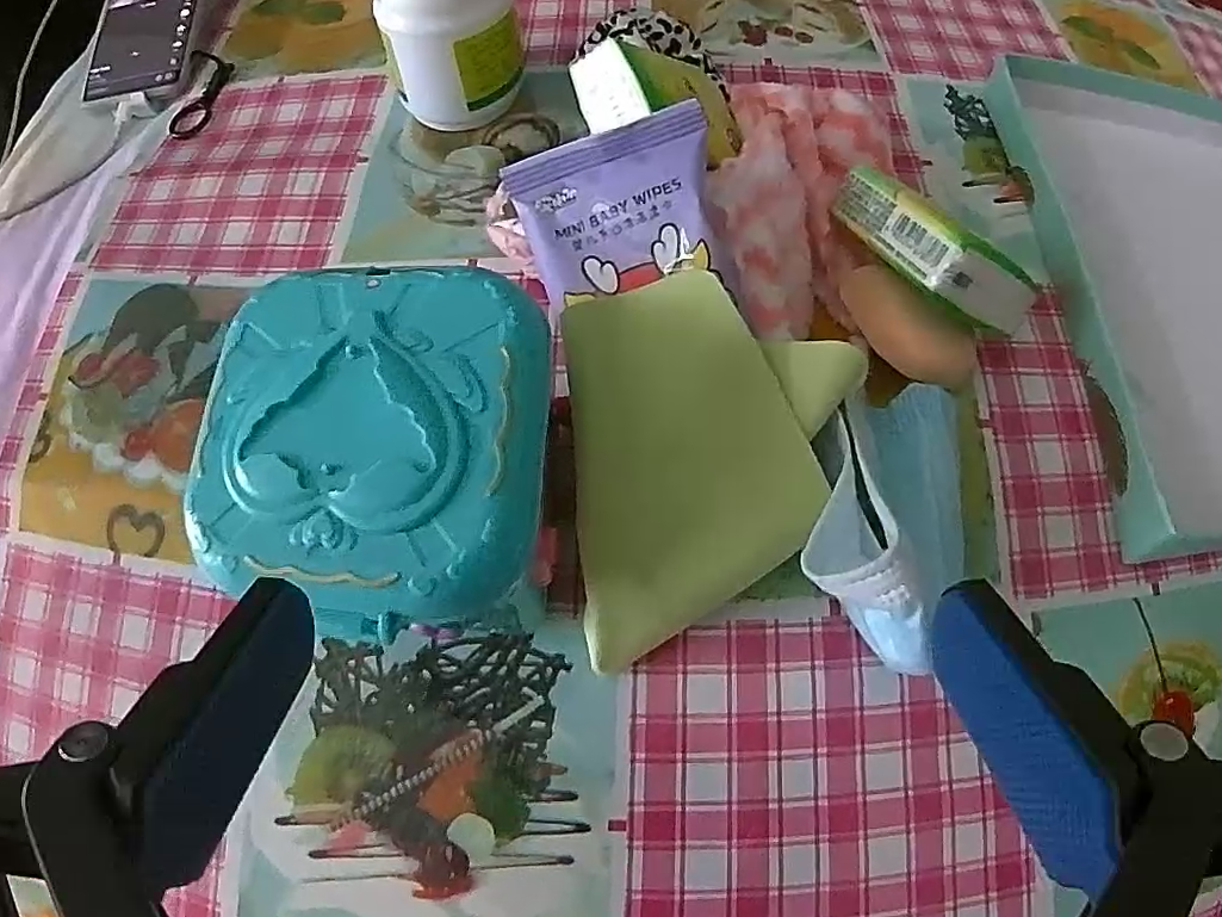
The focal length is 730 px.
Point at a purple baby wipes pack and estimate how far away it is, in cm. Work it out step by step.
Location: (611, 210)
Opposite edges: (530, 248), (701, 186)
Apparent span = sqrt((701 - 530)**2 + (248 - 186)**2) = 182 px
True span ~ 5.3 cm
Depth = focal length * true span / apparent span = 730 * 5.3 / 182 = 21.3 cm
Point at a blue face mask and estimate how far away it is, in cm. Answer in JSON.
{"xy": [882, 549], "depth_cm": 15.6}
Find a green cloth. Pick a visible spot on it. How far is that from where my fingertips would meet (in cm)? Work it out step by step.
Where the fingertips would meet: at (616, 567), depth ~ 13.1 cm
Green cloth: at (696, 474), depth ~ 18.4 cm
Forward = object depth - fingertip depth = 18.4 - 13.1 = 5.3 cm
Right of the fingertips ~ 2.0 cm
Down from the fingertips ~ -1.0 cm
Total distance = sqrt(forward**2 + right**2 + down**2) = sqrt(5.3**2 + 2.0**2 + (-1.0)**2) = 5.8 cm
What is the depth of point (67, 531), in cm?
21.3
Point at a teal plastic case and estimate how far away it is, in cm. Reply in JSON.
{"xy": [372, 437], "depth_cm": 14.1}
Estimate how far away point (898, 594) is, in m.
0.15
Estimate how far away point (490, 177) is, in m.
0.29
